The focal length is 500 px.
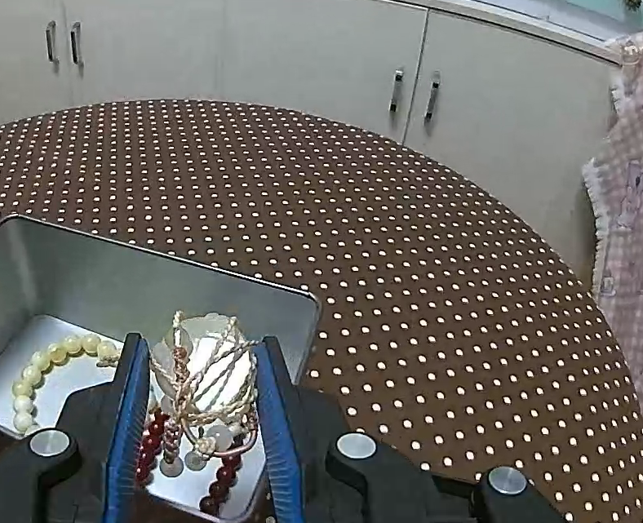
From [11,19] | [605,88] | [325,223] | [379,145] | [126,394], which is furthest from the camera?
[11,19]

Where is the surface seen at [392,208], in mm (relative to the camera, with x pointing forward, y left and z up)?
(362, -52, 37)

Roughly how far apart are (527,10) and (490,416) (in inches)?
35.84

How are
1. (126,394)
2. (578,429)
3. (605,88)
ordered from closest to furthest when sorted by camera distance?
1. (126,394)
2. (578,429)
3. (605,88)

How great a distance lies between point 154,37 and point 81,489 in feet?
3.334

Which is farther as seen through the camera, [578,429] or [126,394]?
[578,429]

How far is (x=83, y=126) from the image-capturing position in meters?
0.389

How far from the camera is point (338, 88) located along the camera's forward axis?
929mm

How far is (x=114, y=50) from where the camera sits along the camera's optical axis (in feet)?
3.062

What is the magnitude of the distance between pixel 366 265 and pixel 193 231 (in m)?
0.109

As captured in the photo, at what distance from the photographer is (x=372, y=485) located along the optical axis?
0.074 meters

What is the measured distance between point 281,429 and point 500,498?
0.043m

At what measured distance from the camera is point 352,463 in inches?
3.12

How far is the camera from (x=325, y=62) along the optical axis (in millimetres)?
900

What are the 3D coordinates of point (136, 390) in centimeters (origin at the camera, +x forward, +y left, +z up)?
(9.4, 3.6, -2.6)

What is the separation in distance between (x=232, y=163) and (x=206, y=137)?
4.6 centimetres

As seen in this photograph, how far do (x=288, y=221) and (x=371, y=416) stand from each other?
0.151 meters

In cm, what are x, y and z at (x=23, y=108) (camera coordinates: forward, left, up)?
(104.8, 72.5, 38.2)

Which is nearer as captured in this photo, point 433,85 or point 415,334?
point 415,334

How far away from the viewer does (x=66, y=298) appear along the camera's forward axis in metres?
0.216

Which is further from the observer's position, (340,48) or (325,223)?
(340,48)

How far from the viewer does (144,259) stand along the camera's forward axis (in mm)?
189

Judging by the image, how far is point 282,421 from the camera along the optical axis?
94 millimetres
